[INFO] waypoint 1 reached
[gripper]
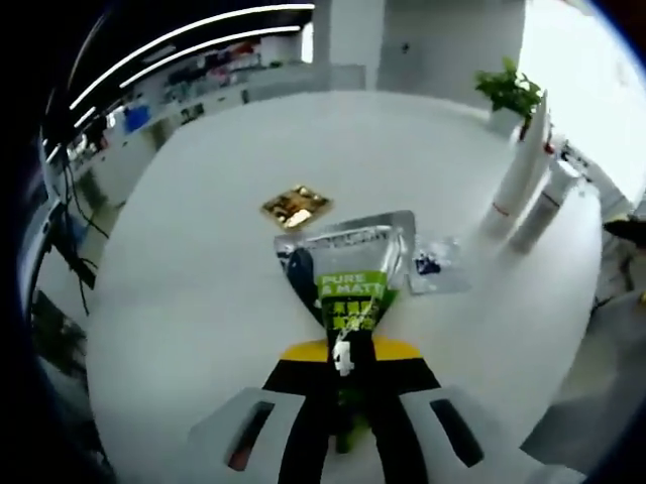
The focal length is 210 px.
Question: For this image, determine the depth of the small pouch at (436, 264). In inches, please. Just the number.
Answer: 7.5

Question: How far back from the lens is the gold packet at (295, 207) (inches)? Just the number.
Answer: 9.3

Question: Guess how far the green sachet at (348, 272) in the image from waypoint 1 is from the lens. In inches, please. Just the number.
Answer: 4.9

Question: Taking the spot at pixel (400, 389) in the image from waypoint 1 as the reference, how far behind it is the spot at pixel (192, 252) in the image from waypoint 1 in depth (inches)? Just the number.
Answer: 5.0

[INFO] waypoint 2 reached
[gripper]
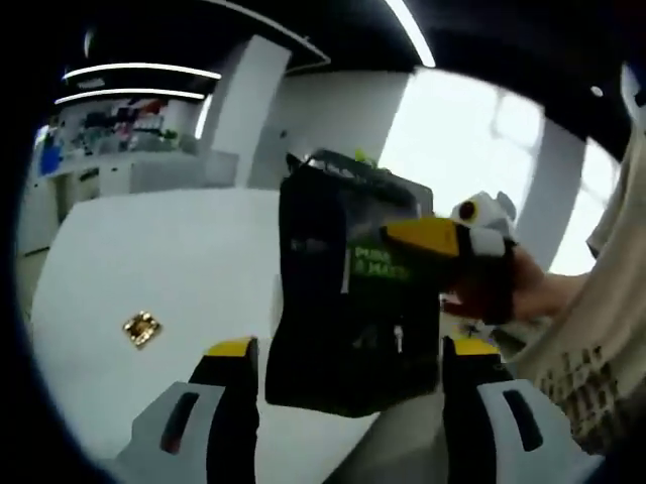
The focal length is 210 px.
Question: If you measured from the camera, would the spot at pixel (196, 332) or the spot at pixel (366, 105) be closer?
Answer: spot at pixel (196, 332)

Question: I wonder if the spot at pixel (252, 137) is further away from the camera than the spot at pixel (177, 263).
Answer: yes

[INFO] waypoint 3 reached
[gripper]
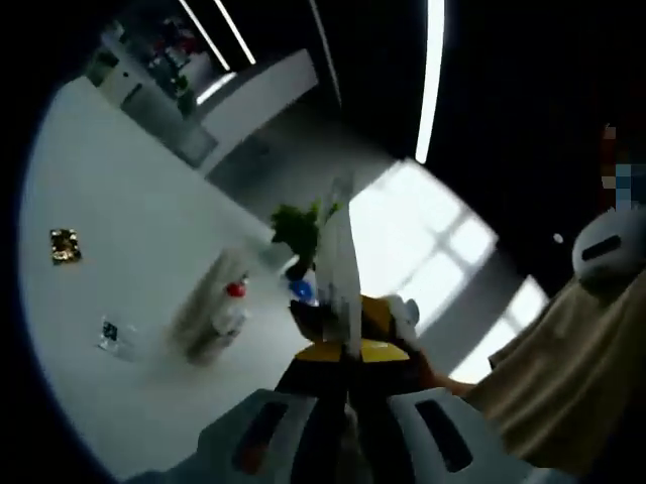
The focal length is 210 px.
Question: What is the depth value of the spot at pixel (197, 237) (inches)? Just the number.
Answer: 21.2

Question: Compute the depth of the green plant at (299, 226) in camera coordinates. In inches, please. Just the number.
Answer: 42.4

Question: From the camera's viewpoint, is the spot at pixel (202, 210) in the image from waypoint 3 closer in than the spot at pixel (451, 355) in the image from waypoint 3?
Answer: yes

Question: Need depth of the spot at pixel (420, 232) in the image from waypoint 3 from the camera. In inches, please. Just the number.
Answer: 94.7

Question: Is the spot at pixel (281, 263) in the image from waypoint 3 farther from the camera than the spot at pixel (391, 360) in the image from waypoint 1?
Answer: yes

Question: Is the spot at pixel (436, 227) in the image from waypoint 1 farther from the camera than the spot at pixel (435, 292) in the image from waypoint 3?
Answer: no

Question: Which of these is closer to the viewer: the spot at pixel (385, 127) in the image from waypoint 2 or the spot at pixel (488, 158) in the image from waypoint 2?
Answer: spot at pixel (488, 158) in the image from waypoint 2

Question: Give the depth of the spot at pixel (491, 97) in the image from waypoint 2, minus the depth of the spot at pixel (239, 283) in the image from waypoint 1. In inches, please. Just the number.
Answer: 52.4

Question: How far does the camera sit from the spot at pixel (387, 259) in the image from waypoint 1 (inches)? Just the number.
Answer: 5.2

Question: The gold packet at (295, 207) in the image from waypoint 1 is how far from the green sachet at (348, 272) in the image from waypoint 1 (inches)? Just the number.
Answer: 5.5

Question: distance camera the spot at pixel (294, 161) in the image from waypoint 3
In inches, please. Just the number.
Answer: 111.0

